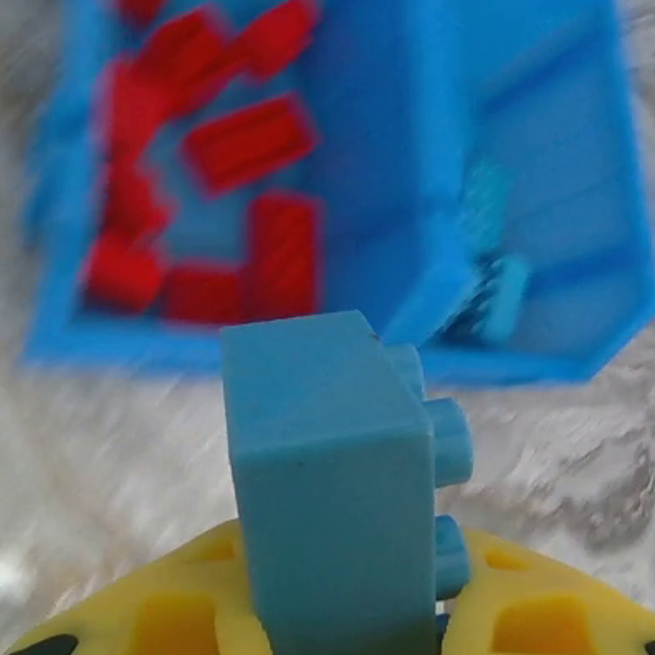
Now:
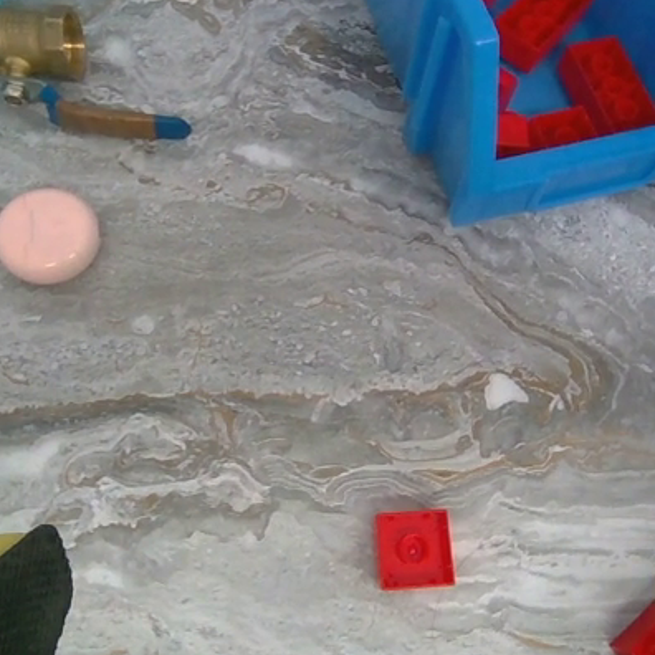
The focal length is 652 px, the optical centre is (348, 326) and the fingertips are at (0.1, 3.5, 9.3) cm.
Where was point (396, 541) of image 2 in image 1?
out of view
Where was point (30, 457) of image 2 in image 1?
out of view
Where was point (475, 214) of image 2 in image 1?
[51, 356]
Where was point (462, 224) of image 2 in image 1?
[37, 359]
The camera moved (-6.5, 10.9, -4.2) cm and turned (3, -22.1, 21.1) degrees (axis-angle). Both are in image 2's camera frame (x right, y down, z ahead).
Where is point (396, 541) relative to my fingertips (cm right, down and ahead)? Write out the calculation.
Match in image 1: out of view, so can't triangulate
Depth by eye ≈ 28.0 cm
Right of the camera = (x - centre x) * depth / focal length = (396 - 348) * 28.0 / 652 = 2.1 cm
Down from the camera = (y - centre y) * depth / focal length = (541 - 326) * 28.0 / 652 = 9.2 cm
Offset = (right, down, depth) - fingertips = (2.1, 9.2, 28.0) - (0.1, 3.5, 9.3) = (2.0, 5.7, 18.7) cm
Would the fingertips close on that exact spot? no
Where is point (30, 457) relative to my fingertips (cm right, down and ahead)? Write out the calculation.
Match in image 1: out of view, so can't triangulate
Depth by eye ≈ 29.2 cm
Right of the camera ≈ -14.4 cm
Down from the camera ≈ 5.9 cm
Offset = (right, down, depth) - fingertips = (-14.4, 5.9, 29.2) - (0.1, 3.5, 9.3) = (-14.5, 2.4, 19.9) cm
Would the fingertips close on that exact spot? no
